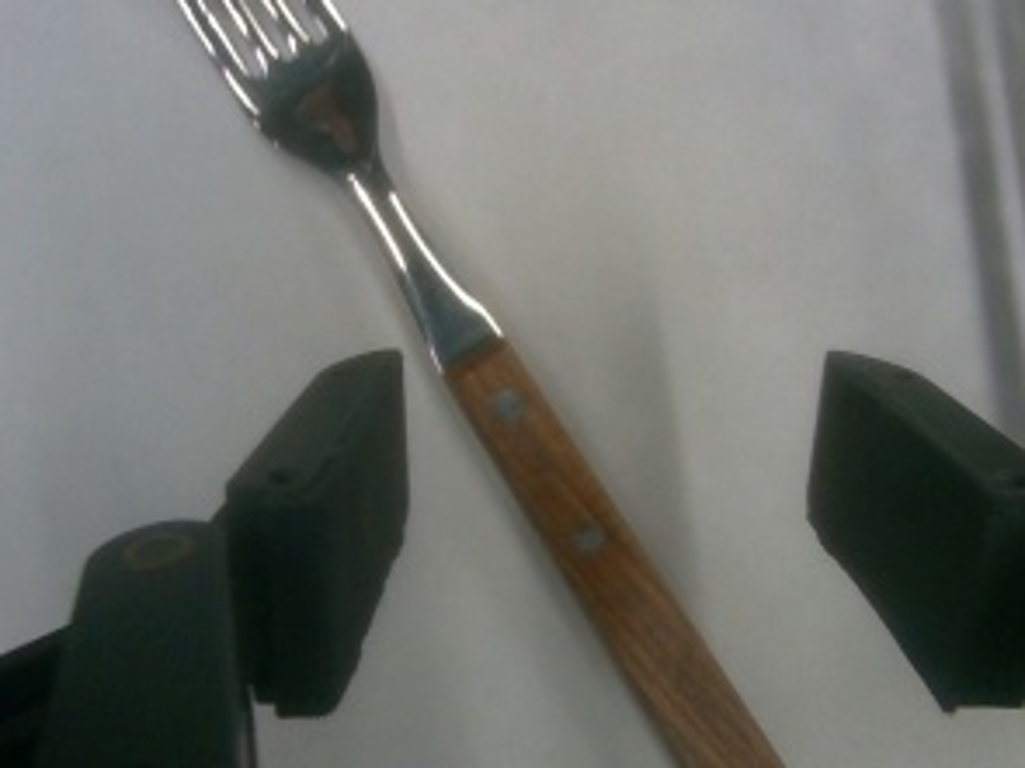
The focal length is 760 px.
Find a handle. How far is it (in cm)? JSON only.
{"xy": [661, 655], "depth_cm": 13.5}
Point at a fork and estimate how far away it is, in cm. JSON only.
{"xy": [258, 8], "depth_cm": 13.9}
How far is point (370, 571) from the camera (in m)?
0.083
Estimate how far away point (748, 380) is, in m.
0.146
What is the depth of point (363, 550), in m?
0.079
